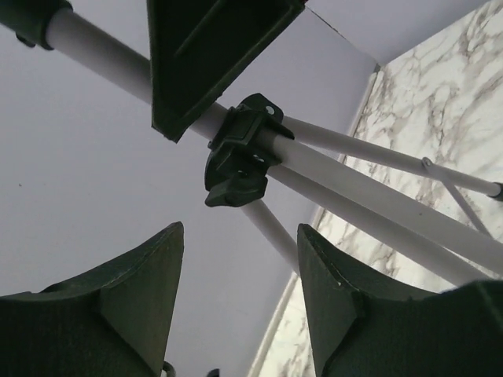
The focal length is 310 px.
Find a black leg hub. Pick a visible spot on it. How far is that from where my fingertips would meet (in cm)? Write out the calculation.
Where the fingertips would meet: at (240, 231), depth ~ 14.9 cm
Black leg hub: at (240, 157), depth ~ 14.9 cm
Forward = object depth - fingertip depth = 14.9 - 14.9 = 0.0 cm
Right of the fingertips ~ 0.0 cm
Down from the fingertips ~ -3.6 cm
Total distance = sqrt(forward**2 + right**2 + down**2) = sqrt(0.0**2 + 0.0**2 + (-3.6)**2) = 3.6 cm
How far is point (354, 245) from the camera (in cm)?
50.8
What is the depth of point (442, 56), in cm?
54.7
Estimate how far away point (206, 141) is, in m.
0.588
